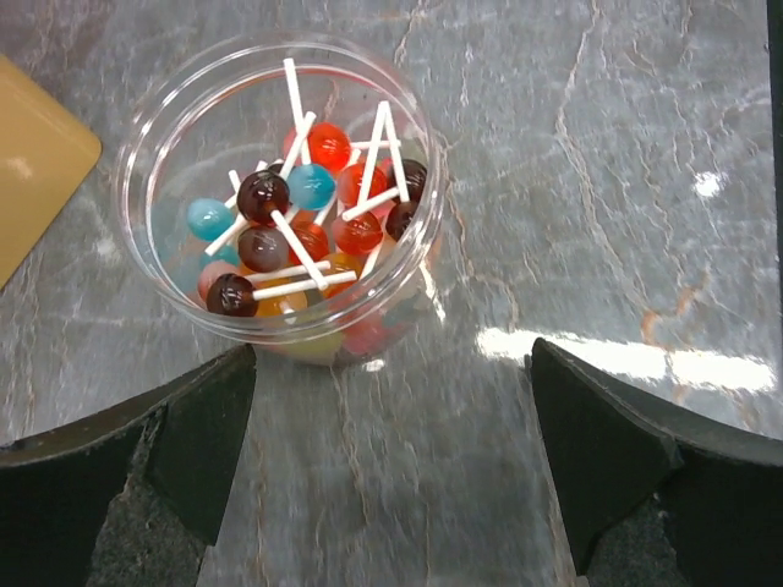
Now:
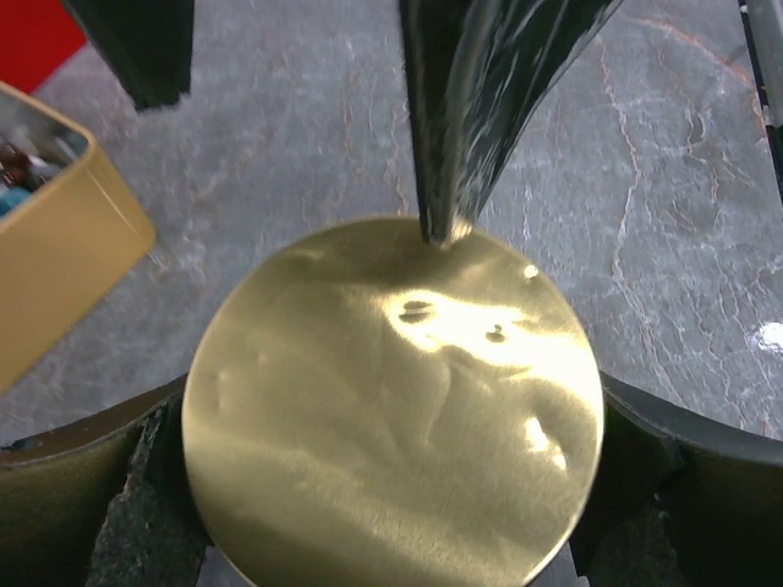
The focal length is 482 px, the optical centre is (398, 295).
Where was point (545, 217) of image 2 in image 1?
[485, 78]
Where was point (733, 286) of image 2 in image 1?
[691, 131]
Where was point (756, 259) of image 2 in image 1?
[724, 97]
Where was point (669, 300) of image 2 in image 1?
[616, 154]
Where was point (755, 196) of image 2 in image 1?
[736, 21]
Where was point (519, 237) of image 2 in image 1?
[456, 104]
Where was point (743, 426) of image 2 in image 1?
[680, 278]
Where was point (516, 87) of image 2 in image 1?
moved
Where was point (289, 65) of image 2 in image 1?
out of view
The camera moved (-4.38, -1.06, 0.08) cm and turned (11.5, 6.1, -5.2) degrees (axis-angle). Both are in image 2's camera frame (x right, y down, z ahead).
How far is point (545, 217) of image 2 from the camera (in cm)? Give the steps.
Match in image 1: (485, 78)
Lens distortion: small
Without the rotation = (485, 78) rotated by (-11.5, -6.1, 5.2) degrees = (442, 194)
Shift in x = 442 − 545 = -103 px
Pixels from centre = 442 − 398 = 44 px
Depth = (focal length × move right − pixels from centre × move ahead) / shift = (482 × (-4.38) − 44 × 0.08) / (-103) = (-2111.16 − 3.52) / (-103) = -2114.68 / (-103) = 20.5 cm
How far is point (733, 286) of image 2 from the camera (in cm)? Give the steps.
Match in image 1: (691, 131)
Lens distortion: small
Without the rotation = (691, 131) rotated by (-11.5, -6.1, 5.2) degrees = (623, 261)
Shift in x = 623 − 733 = -110 px
Pixels from centre = 623 − 398 = 225 px
Depth = (focal length × move right − pixels from centre × move ahead) / shift = (482 × (-4.38) − 225 × 0.08) / (-110) = (-2111.16 − 18) / (-110) = -2129.16 / (-110) = 19.4 cm
